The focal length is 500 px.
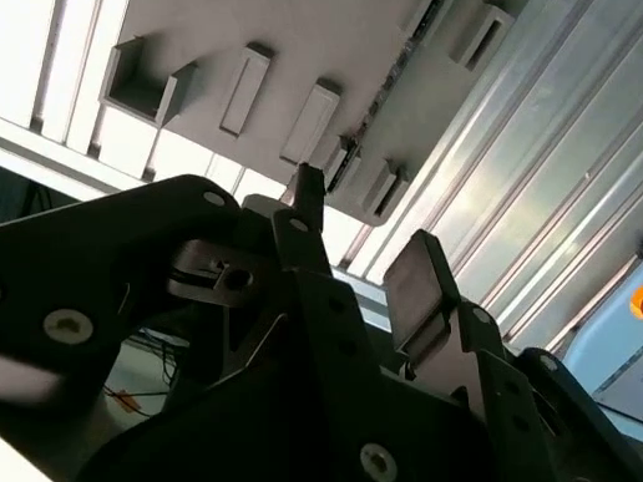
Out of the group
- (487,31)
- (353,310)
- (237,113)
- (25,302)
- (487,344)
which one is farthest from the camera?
(237,113)

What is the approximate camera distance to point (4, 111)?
0.337 m

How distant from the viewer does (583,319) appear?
40.3 centimetres

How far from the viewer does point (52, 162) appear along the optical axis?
14.02 inches

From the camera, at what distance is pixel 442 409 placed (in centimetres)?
9.1

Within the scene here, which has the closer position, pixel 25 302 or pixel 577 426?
pixel 25 302

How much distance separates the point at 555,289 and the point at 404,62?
0.222 m

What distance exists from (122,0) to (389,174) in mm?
194

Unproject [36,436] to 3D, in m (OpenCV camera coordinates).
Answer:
(-0.037, 0.026, 0.064)

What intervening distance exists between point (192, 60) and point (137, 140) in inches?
2.81

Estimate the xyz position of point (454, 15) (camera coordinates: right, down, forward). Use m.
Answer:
(0.078, -0.133, 0.294)

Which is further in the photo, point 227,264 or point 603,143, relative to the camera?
point 603,143

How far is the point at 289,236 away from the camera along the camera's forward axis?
0.374 feet

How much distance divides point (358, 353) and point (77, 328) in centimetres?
4.3

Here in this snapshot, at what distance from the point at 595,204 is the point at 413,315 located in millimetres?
281

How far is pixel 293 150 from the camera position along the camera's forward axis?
32.8 cm

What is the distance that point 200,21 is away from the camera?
30.0 centimetres

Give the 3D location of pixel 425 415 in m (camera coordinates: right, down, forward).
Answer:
(0.019, 0.031, 0.087)

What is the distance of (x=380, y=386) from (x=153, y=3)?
0.293 metres

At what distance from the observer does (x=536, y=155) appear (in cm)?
33.9

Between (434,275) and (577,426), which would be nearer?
(577,426)

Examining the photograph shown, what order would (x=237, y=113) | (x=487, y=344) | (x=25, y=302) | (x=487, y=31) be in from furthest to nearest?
(x=237, y=113)
(x=487, y=31)
(x=487, y=344)
(x=25, y=302)

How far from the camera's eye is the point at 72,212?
8.7cm
